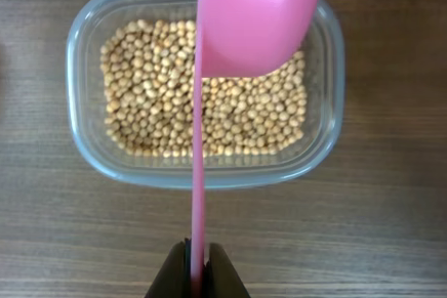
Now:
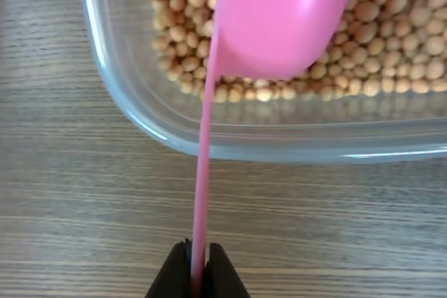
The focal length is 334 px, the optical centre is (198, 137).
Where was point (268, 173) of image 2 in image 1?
[181, 208]
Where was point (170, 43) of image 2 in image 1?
[116, 120]
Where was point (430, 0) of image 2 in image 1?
[256, 106]
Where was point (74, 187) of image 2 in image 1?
[42, 217]
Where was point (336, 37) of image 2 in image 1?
[211, 120]
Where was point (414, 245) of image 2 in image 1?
[281, 262]
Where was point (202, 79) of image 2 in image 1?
[132, 141]
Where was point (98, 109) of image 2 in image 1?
[68, 160]
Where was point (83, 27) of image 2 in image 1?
[63, 107]
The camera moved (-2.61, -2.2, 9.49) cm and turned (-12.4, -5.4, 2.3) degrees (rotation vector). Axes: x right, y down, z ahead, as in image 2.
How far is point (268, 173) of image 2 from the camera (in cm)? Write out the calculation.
Match in image 1: (181, 208)
Lens distortion: small
Corrected for the turn = (181, 208) rotated by (12.4, 5.4, -2.3) degrees = (214, 135)
Disparity in x = 214 − 268 = -54 px
Pixels from centre = 214 − 198 = 16 px
Depth = (focal length × move right − pixels from centre × move ahead) ÷ disparity = (334 × (-2.61) − 16 × 9.49) ÷ (-54) = (-871.74 − 151.84) ÷ (-54) = -1023.58 ÷ (-54) = 19.0 cm
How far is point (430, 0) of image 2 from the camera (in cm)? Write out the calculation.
Match in image 1: (256, 106)
Lens distortion: small
Corrected for the turn = (256, 106) rotated by (12.4, 5.4, -2.3) degrees = (290, 26)
Disparity in x = 290 − 430 = -140 px
Pixels from centre = 290 − 198 = 92 px
Depth = (focal length × move right − pixels from centre × move ahead) ÷ disparity = (334 × (-2.61) − 92 × 9.49) ÷ (-140) = (-871.74 − 873.08) ÷ (-140) = -1744.82 ÷ (-140) = 12.5 cm
